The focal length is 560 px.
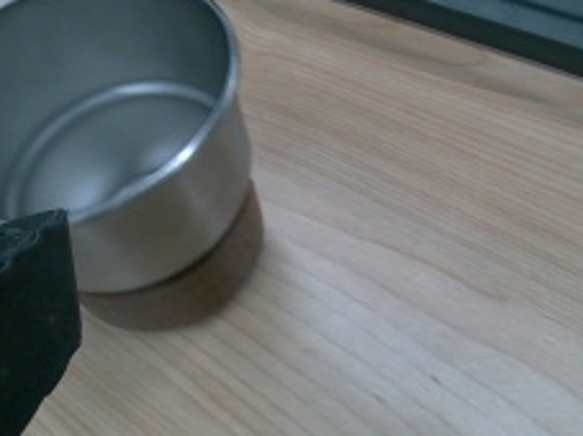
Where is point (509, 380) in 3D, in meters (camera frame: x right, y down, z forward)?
(0.064, 0.048, 0.164)

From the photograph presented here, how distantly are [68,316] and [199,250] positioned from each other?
0.196ft

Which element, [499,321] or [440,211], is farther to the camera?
[440,211]

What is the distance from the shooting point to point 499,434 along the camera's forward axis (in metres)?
0.158

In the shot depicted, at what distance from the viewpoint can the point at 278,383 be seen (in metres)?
0.171

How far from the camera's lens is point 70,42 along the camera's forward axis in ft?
0.517

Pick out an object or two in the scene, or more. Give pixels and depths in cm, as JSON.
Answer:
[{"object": "cup", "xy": [86, 121], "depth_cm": 17.6}]

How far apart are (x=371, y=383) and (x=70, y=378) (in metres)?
0.093

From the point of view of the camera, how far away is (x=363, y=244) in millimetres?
190

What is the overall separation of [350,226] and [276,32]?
104 millimetres

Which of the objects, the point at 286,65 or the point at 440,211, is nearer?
the point at 440,211

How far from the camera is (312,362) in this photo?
0.173 meters

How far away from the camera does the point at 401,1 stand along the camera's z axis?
23.4 centimetres

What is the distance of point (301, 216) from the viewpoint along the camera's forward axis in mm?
198

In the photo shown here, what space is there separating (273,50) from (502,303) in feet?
0.461

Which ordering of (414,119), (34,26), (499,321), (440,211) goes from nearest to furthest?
1. (34,26)
2. (499,321)
3. (440,211)
4. (414,119)

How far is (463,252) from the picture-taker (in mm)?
185

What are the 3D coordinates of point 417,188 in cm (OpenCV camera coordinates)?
(4.5, -1.1, 19.9)
